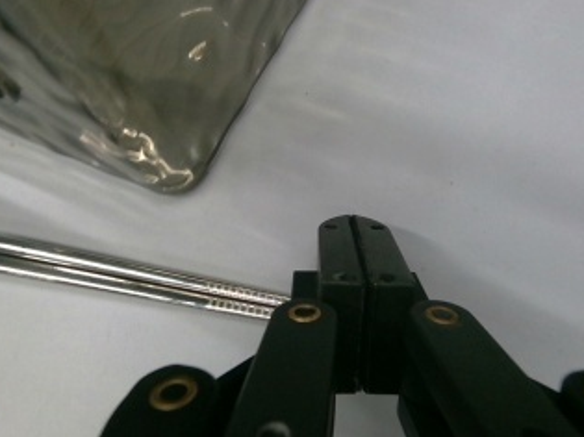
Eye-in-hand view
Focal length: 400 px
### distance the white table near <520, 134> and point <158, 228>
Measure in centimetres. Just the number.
11.5

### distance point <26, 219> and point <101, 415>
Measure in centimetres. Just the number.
6.3

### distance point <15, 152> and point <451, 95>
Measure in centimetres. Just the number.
14.3

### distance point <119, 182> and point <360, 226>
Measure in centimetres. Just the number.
7.8

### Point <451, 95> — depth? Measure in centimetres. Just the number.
13.1

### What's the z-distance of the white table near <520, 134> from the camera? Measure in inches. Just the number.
4.9

